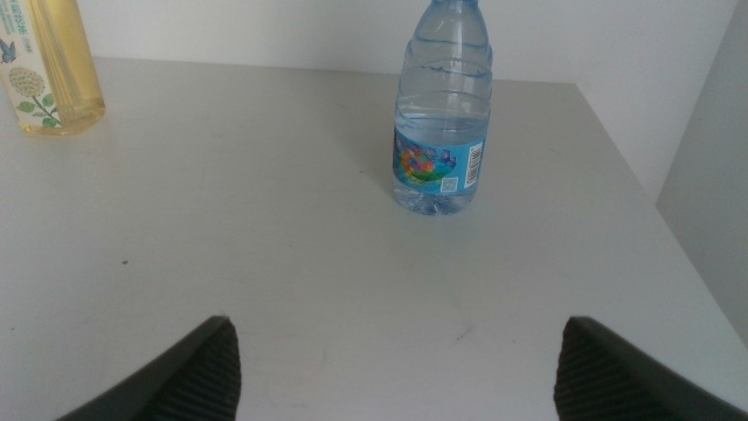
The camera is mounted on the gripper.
Give the along-axis distance from the fingertip plane to the tea bottle seen at x=48, y=64. Answer in centimeters.
34.0 cm

For a straight-on approach to the tea bottle seen at x=48, y=64, what lateral and vertical repositioning does the gripper need first in centimeters?
left 27.0 cm / up 3.2 cm

